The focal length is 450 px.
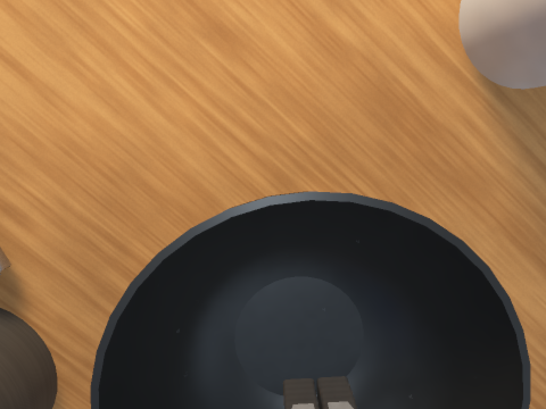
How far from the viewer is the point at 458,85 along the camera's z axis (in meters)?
0.218

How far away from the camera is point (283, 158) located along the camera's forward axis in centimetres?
22.0

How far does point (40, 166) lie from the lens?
21.6 centimetres

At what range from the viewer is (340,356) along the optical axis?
232mm

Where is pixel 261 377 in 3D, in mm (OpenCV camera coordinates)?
(-6, 91, 232)

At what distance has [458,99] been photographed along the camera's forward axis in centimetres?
21.9

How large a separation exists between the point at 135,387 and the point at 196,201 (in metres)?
0.088

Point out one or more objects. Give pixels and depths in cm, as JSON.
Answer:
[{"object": "bowl", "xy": [314, 319], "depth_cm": 22.8}]

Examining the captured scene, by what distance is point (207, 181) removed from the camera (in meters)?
0.220

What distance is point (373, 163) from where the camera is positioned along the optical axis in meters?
0.222

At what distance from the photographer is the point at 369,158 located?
0.221m

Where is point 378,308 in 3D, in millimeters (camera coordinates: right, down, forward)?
(53, 53, 226)
